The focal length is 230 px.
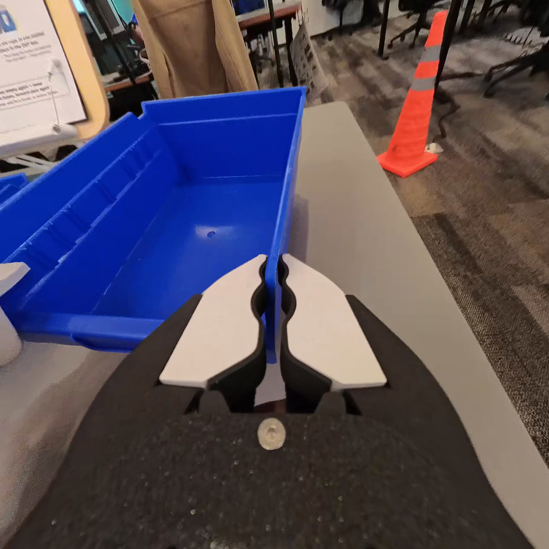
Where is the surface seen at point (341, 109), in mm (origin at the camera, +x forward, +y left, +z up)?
(528, -154, 379)

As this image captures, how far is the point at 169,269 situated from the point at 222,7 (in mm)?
1676

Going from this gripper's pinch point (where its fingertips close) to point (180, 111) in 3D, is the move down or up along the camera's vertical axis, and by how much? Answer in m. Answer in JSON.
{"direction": "up", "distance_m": 0.197}

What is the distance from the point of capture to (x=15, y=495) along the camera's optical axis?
0.179 m

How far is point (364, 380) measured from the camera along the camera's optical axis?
0.210ft

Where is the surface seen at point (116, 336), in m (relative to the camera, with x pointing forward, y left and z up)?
(0.138, 0.095, -0.037)

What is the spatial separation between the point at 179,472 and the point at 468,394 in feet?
0.667

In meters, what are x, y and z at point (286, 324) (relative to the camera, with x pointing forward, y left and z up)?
(0.083, -0.004, -0.018)

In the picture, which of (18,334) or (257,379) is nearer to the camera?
(257,379)

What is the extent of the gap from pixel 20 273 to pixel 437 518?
24.5 centimetres

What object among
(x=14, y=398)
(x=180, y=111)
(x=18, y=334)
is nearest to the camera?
(x=18, y=334)

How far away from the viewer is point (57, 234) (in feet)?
0.648

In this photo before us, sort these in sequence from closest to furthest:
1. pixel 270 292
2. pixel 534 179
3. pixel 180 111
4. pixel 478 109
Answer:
pixel 270 292, pixel 180 111, pixel 534 179, pixel 478 109

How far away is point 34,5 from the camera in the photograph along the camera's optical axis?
12.30 inches

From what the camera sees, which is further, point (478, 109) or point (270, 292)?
point (478, 109)

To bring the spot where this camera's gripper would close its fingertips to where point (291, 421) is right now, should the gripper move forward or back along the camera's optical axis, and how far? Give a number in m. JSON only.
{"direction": "back", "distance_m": 0.092}

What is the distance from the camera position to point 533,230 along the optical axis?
1077 mm

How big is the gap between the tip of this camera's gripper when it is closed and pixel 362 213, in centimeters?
20.8

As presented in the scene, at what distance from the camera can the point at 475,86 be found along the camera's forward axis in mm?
2094

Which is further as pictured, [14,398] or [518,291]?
[518,291]

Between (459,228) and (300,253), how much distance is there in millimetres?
1289

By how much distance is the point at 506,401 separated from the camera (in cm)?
15.8

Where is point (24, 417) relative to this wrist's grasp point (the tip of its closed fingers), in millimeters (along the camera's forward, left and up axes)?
(73, 235, -144)

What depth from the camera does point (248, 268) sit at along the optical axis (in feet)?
0.365

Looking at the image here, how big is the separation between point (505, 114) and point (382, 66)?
6.459 feet

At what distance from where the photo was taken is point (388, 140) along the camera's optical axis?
181.1 cm

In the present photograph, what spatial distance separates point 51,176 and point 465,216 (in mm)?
1577
